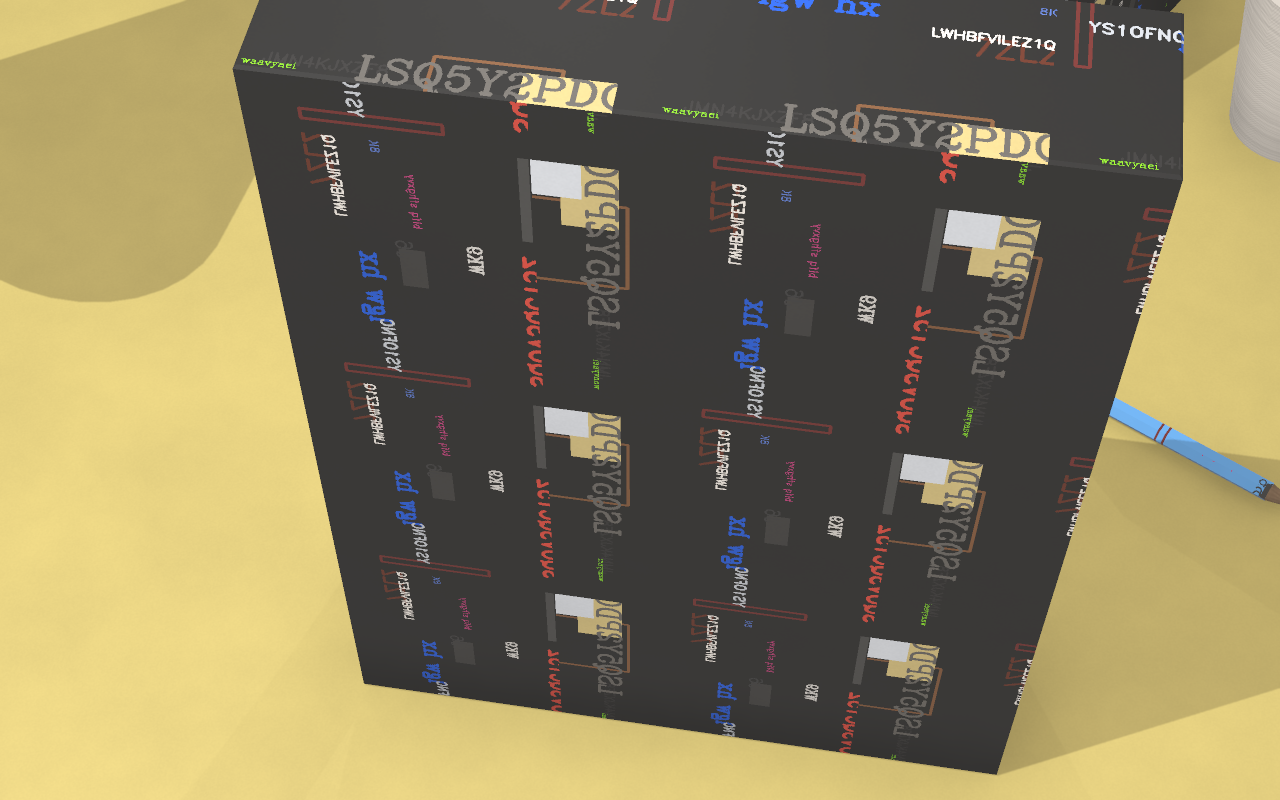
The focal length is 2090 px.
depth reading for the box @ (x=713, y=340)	20.7 inches
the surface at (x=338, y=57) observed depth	18.7 inches
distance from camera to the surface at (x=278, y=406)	30.6 inches
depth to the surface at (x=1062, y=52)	18.8 inches
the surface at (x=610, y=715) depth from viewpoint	27.4 inches
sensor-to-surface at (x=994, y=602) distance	23.8 inches
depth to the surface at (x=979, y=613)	24.0 inches
